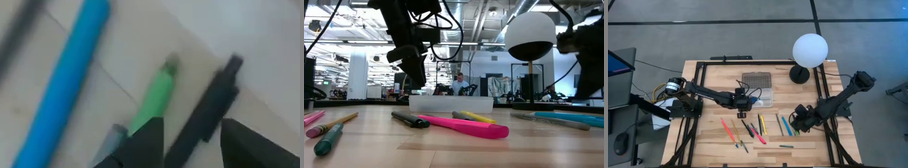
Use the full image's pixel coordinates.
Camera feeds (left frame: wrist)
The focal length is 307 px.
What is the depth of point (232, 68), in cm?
14.6
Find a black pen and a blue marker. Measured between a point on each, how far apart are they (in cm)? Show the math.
Black pen: at (209, 109), depth ≈ 14.5 cm
Blue marker: at (64, 89), depth ≈ 14.8 cm
Difference in the image plane ≈ 7.0 cm
Depth difference = 14.8 − 14.5 = 0.3 cm
Distance = √(difference in the image plane² + depth difference²) = √(7.0² + 0.3²) = 7.0 cm
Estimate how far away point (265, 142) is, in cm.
8.4
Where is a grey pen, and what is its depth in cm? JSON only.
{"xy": [12, 37], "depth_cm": 16.5}
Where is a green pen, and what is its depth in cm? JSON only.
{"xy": [154, 94], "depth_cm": 14.9}
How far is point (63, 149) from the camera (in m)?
0.156
